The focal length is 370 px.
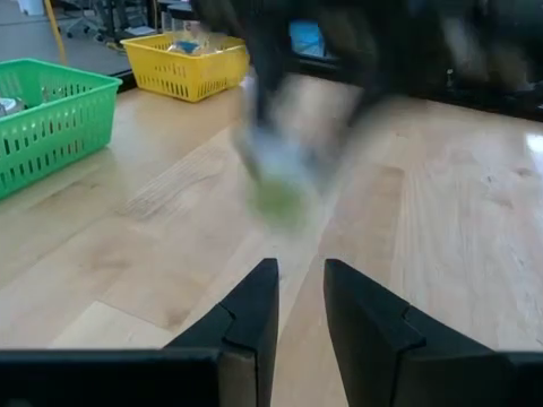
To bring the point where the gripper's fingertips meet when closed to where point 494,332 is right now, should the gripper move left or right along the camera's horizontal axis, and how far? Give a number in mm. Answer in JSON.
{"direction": "right", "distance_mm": 110}

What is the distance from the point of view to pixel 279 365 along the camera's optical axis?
6.48 inches

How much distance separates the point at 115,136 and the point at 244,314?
32.3cm

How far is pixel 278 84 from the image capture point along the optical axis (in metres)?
0.175

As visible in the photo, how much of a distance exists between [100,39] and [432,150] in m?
4.079

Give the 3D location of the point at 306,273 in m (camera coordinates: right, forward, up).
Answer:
(0.020, 0.218, -0.041)

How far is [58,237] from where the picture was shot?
0.718 ft

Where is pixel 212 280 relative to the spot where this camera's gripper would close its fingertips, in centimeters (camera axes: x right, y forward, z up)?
(-4.2, 9.5, -2.3)

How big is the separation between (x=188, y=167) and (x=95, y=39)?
4.070 m

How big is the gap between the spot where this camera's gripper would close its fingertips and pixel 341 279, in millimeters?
21

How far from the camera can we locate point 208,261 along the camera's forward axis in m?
0.217

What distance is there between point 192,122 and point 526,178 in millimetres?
345

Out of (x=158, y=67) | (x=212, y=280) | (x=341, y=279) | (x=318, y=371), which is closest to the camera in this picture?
(x=341, y=279)

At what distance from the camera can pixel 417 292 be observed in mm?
214

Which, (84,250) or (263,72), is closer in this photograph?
(263,72)

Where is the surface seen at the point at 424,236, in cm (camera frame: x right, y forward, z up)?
(10.9, 26.2, -2.4)

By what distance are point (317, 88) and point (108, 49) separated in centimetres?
347.4

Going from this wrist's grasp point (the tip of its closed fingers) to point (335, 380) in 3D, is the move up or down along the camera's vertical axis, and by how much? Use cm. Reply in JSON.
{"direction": "down", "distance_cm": 5.8}

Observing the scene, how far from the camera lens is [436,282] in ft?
0.733

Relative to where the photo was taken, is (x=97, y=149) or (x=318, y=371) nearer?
(x=318, y=371)

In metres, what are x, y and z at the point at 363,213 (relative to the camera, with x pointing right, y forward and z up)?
(0.070, 0.281, -0.007)

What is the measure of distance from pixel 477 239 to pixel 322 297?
0.141 meters

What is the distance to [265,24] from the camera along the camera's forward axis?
16.7 centimetres

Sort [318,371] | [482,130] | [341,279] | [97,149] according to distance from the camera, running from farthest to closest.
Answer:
[482,130] > [97,149] > [318,371] > [341,279]

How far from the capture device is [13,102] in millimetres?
304

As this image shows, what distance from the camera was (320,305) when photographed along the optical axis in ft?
0.648

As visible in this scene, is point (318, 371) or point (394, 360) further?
point (318, 371)
